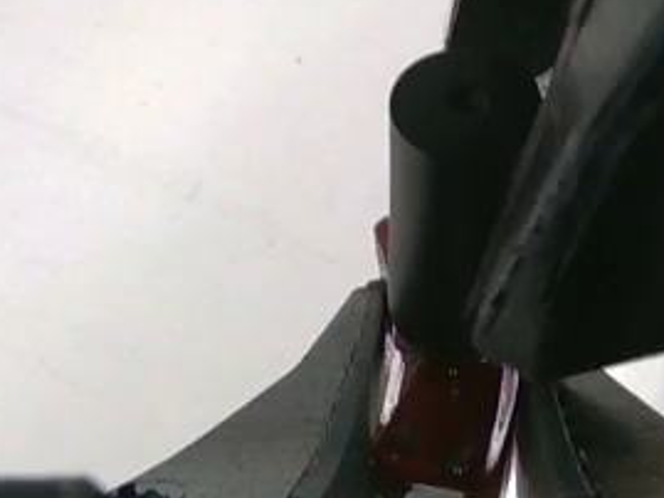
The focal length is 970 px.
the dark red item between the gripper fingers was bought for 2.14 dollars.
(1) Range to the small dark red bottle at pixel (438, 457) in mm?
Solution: About 117 mm.
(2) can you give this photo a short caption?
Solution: gripper around a dark red, black-topped bottle
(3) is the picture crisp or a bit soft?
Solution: a bit soft and blurry
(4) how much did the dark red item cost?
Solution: 2.14 dollars
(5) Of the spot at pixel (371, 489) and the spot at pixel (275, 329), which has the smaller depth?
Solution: The spot at pixel (371, 489).
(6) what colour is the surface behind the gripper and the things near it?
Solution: white
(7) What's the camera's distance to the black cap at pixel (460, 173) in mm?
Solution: About 90 mm.
